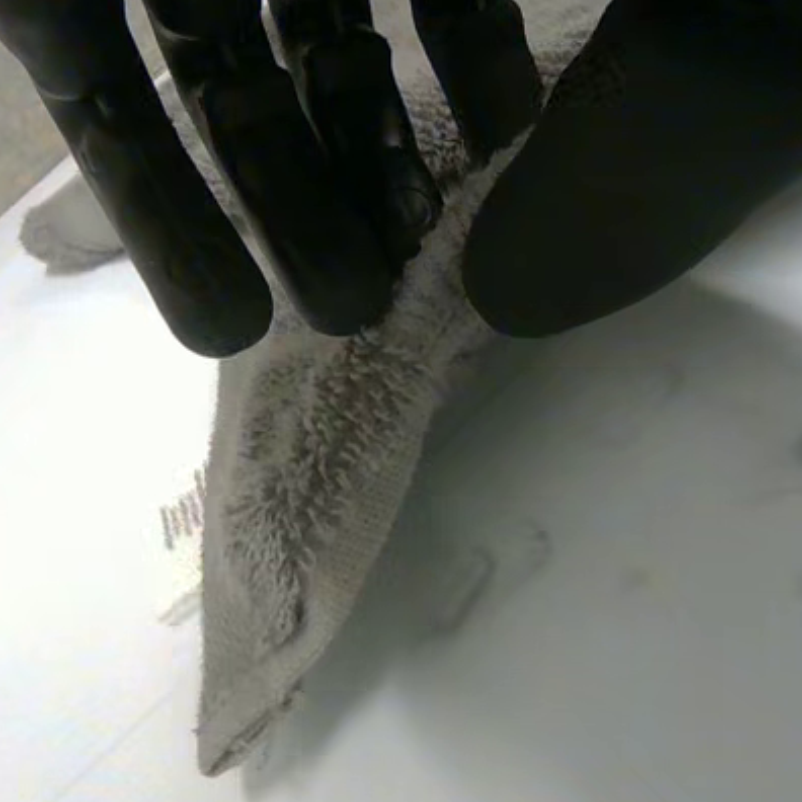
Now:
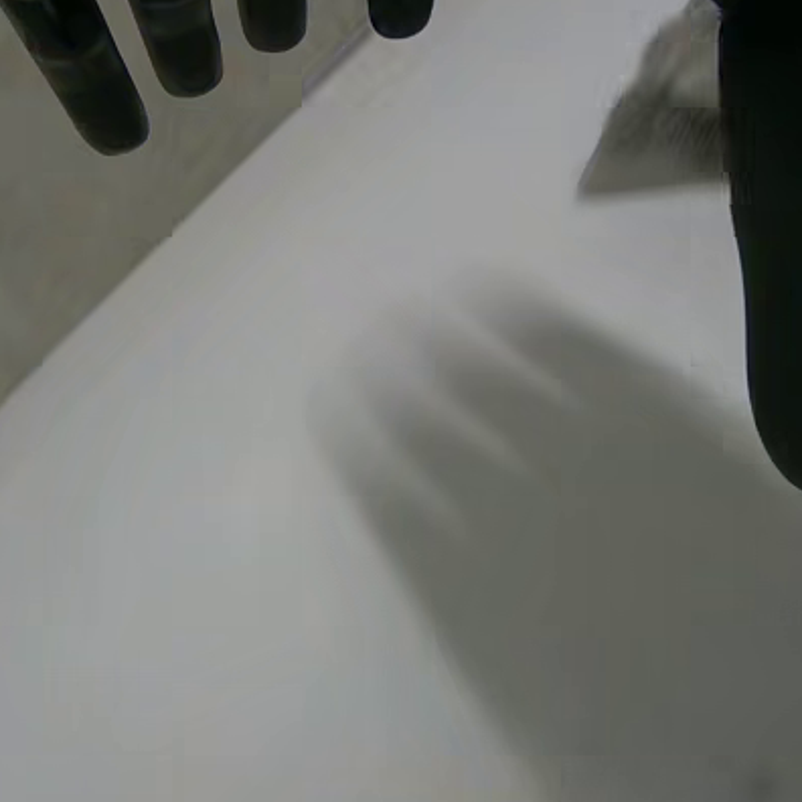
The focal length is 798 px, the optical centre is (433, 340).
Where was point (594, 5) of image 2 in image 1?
out of view
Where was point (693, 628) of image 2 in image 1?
[712, 312]
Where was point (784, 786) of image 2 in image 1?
out of view
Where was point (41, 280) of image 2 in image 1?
out of view
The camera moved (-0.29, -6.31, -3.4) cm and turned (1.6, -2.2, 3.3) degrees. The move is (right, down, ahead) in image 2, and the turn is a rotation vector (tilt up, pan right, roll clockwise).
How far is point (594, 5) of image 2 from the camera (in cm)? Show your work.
In image 1: out of view, so can't triangulate
Estimated depth: about 40.3 cm
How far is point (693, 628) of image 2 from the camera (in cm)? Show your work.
In image 1: (712, 312)
Lens distortion: small
Corrected for the turn = (712, 312) rotated by (-1.6, 2.2, -3.3) degrees = (745, 317)
Parallax in y = 317 - 628 = -311 px
Pixels from centre = 317 - 340 = -23 px
Depth = (focal length * move down - pixels from centre * move ahead) / parallax = (798 * (-6.31) - (-23) * (-3.4)) / (-311) = (-5035.38 - 78.2) / (-311) = -5113.58 / (-311) = 16.4 cm
